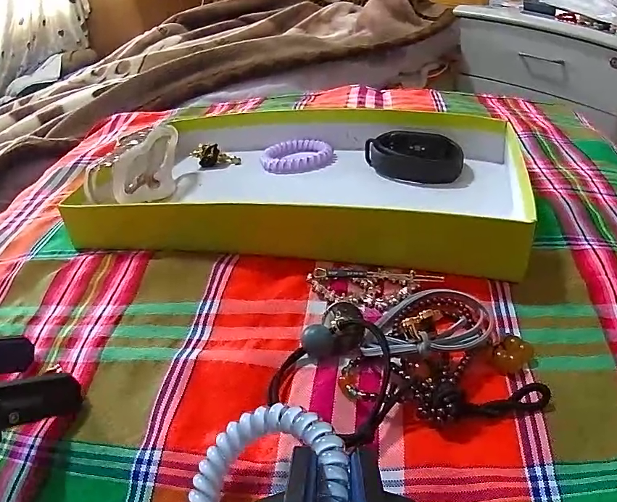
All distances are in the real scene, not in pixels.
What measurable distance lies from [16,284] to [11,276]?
0.01 metres

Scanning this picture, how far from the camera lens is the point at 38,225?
31.6 centimetres

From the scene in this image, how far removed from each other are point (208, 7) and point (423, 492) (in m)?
1.65

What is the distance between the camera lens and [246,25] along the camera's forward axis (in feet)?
4.41

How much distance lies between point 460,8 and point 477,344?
94.8 centimetres

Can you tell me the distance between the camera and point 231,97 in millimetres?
674

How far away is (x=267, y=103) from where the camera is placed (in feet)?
1.50

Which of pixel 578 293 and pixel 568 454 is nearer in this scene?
pixel 568 454

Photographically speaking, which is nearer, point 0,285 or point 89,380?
point 89,380

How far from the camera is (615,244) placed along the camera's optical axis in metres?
0.22

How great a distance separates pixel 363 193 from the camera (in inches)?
10.83

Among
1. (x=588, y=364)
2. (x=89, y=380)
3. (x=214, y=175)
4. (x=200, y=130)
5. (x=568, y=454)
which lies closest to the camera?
(x=568, y=454)

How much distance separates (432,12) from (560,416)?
1.05 meters

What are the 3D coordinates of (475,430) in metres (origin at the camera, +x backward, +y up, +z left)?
(-0.137, -0.060, -0.058)

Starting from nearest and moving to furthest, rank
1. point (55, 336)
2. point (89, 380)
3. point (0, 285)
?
point (89, 380)
point (55, 336)
point (0, 285)

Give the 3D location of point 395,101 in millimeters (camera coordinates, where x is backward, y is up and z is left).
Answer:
(-419, 150, -82)

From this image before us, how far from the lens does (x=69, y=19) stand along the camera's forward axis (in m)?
2.10

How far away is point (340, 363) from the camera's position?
0.17m

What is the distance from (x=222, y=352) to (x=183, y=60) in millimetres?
663

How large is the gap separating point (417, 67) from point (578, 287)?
0.84 m

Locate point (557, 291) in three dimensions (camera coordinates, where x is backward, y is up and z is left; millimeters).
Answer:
(-191, -15, -119)

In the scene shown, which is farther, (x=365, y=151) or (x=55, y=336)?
(x=365, y=151)

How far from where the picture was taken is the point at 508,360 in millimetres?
157
